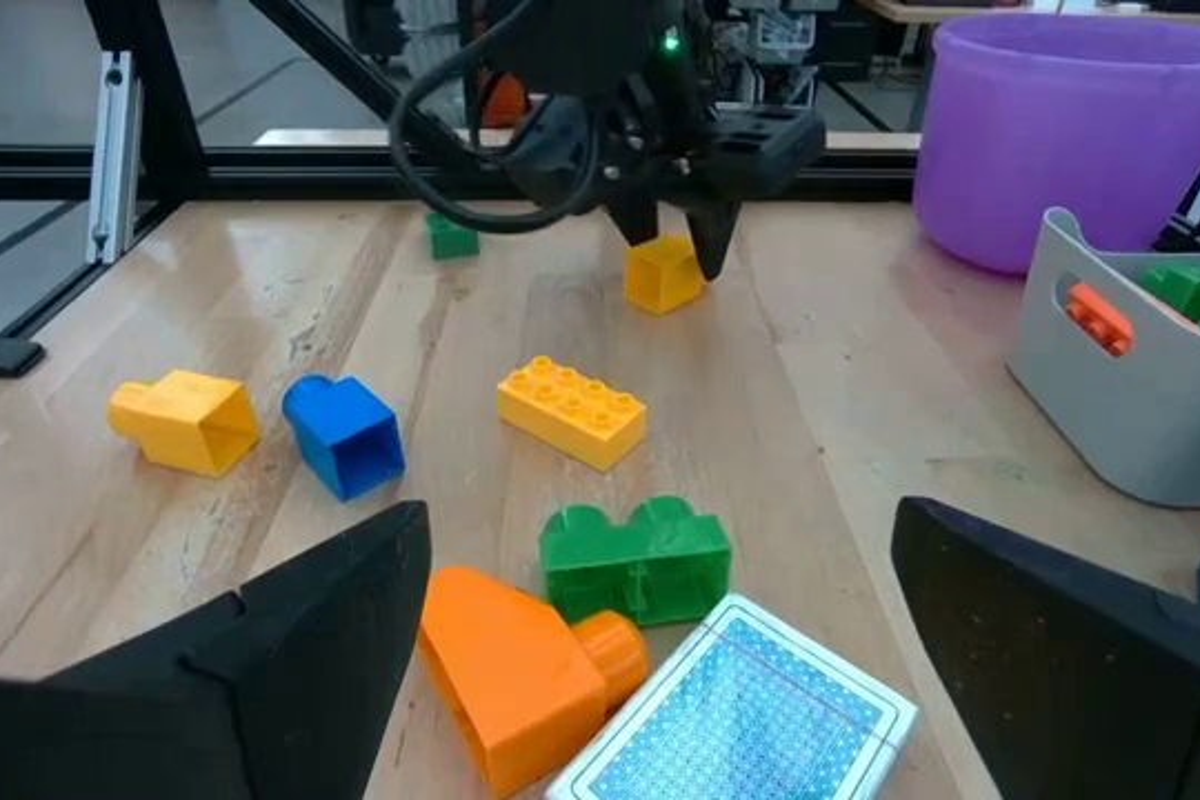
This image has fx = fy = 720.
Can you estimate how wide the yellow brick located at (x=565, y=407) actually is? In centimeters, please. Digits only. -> 3.5
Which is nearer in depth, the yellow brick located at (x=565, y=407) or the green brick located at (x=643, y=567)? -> green brick
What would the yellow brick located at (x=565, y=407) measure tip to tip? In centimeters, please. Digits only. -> 6.6
